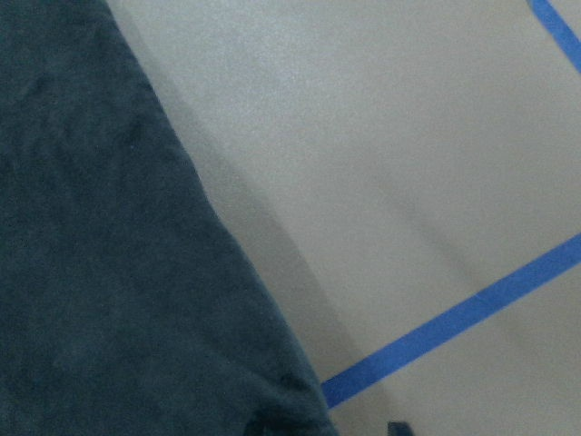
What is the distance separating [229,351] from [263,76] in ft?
0.403

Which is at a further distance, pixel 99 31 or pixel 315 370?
pixel 99 31

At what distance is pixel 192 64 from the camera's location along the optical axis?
199 millimetres

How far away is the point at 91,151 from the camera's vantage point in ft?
0.601

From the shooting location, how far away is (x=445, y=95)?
0.191m

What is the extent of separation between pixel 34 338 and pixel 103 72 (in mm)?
119

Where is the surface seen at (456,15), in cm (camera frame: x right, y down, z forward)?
(7.9, -9.6, 20.0)

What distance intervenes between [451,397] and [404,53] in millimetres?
151

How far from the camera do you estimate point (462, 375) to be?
0.165m

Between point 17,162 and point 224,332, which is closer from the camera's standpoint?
point 224,332

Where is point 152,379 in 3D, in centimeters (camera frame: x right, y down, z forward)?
(-5.3, 6.2, 16.0)

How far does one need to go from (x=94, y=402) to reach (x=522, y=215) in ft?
0.617

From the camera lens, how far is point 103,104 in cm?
18.8

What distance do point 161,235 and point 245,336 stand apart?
0.054m

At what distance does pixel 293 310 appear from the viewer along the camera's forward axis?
0.172 metres

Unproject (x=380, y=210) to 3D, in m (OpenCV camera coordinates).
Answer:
(0.038, -0.003, 0.180)

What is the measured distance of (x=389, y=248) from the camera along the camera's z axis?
17.7 cm

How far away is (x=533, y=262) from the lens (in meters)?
0.174

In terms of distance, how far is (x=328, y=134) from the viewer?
18.9cm

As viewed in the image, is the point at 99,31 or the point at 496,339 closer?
the point at 496,339

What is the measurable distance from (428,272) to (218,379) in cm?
9.4
